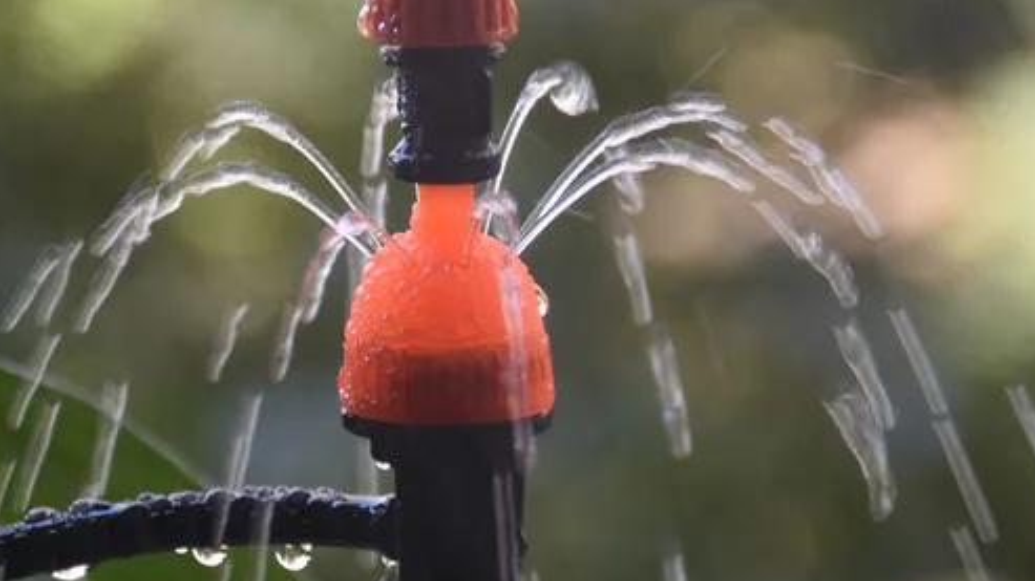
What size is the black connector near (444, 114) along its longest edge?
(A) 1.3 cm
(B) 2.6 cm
A
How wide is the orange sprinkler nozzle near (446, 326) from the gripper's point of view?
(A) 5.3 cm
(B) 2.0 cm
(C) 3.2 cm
B
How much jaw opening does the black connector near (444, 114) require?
0.9 cm
